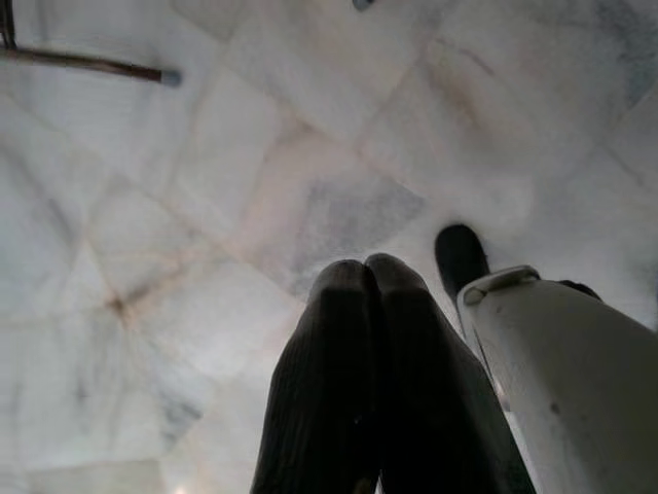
- What is the depth value of the floor seen at <206, 206>? Tell me briefly.
- About 29.3 in.
- What is the depth value of point <602, 157>? Tell me briefly.
- About 23.3 in.
- What is the depth value of point <549, 59>? Tell me briefly.
- About 23.4 in.
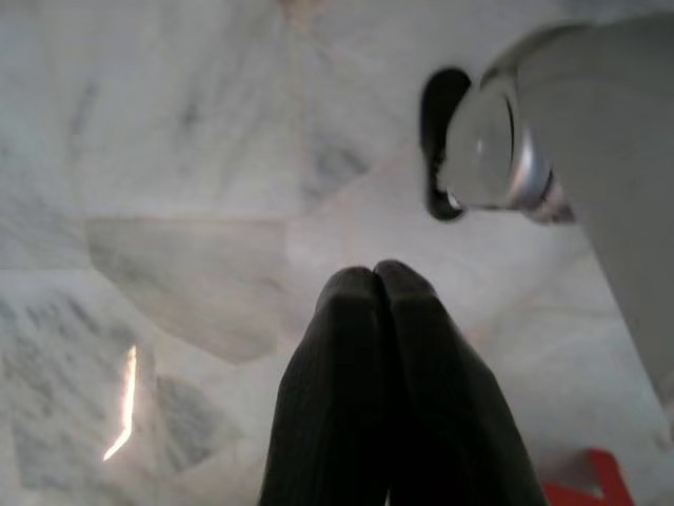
- What is the depth value of point <218, 246>? Tell me briefly.
- About 27.9 in.
- What is the depth value of point <162, 189>? Tell me briefly.
- About 27.3 in.
- What is the depth value of the marble floor seen at <157, 159>? Tell me briefly.
- About 26.8 in.
